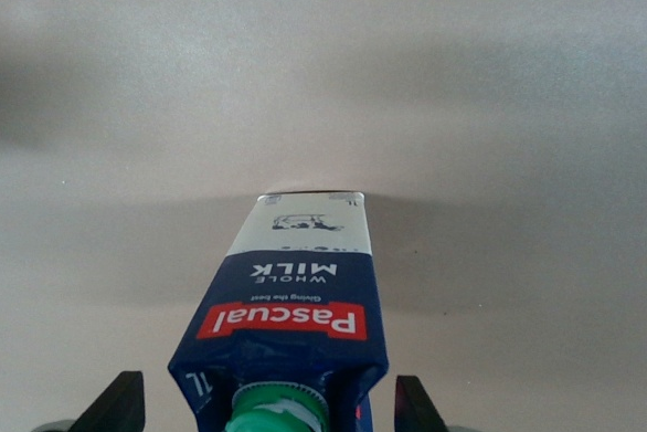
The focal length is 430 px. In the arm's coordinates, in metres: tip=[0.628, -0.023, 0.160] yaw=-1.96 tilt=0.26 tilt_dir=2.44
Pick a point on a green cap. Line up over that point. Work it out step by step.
Green cap: pixel (277, 428)
Where the gripper would land: (301, 246)
Gap right in the picture ≈ 0.009 m, after correcting for the viewing angle (in raw pixels, the point is left of the landing spot)
Gap up in the picture ≈ 0.024 m, after correcting for the viewing angle (in raw pixels, the point is below the landing spot)
Picture right, in the arm's axes = (cos(yaw), sin(yaw)) = (cos(-1.96), sin(-1.96)) = (-0.379, -0.925)
Picture up, in the arm's axes = (-sin(yaw), cos(yaw)) = (0.925, -0.379)
Move = gap right × picture right + gap up × picture up = 0.009 × (-0.379, -0.925) + 0.024 × (0.925, -0.379) = (0.019, -0.017) m
Target = tip + move = (0.628, -0.023) + (0.019, -0.017) = (0.647, -0.040) m
Distance to move = √(0.019² + (-0.017)²) = 0.025 m
Already lined up (within 0.02 m)? 0.025 ≥ 0.02, so no
